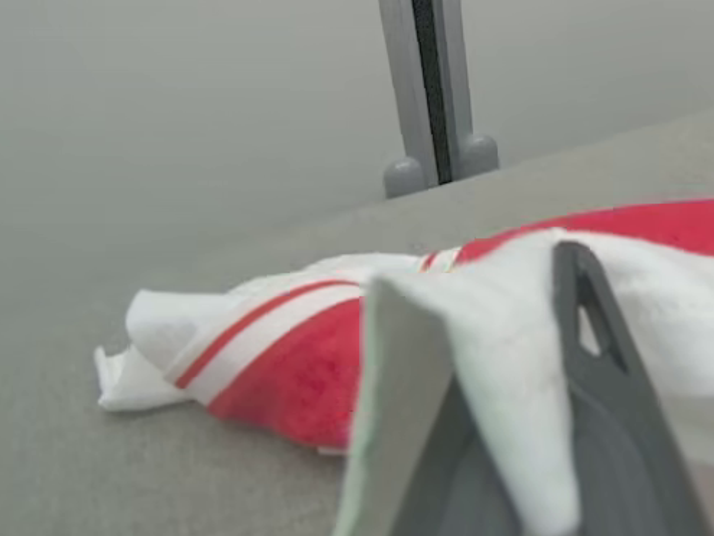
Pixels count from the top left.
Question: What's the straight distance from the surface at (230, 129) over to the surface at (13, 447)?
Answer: 394 millimetres

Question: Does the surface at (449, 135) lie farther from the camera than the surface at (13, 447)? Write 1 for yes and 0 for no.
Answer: 1

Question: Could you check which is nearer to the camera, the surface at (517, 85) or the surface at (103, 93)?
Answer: the surface at (103, 93)

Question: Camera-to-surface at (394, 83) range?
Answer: 652 millimetres

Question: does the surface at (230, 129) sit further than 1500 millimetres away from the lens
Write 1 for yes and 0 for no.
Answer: 0

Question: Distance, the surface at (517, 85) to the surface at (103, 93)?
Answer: 363 millimetres

